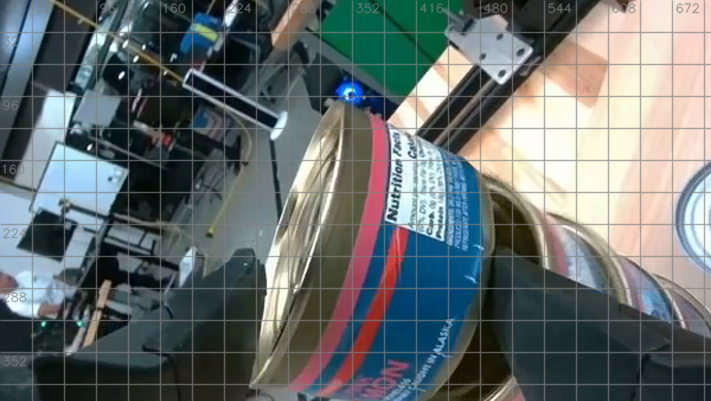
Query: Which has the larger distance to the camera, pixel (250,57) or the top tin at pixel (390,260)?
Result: Pixel (250,57)
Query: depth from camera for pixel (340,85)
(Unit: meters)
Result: About 2.05 m
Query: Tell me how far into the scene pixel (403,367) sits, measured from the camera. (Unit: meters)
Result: About 0.10 m
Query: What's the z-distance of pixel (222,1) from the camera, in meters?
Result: About 3.84 m
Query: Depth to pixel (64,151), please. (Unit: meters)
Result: About 4.10 m
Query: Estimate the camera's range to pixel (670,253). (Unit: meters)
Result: About 0.28 m
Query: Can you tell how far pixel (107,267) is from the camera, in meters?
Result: About 3.73 m
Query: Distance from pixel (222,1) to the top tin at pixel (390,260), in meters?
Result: About 4.34 m
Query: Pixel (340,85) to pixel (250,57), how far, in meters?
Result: About 2.18 m
